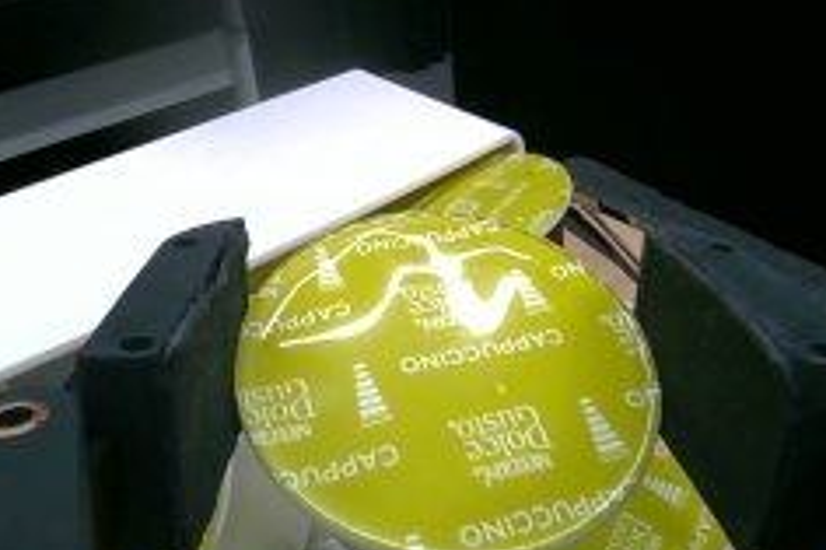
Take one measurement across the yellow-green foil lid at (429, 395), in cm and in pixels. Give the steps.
Actual size ≈ 4.7 cm
Edges: (239, 395), (656, 395)
Apparent size = 656 − 239 = 417 px
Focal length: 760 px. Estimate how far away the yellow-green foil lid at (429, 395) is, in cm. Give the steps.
Depth = focal length × actual size / apparent size = 760 × 4.7 / 417 = 8.6 cm
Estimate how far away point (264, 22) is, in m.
2.11
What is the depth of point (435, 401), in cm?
8.4
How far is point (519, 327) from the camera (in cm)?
8.9
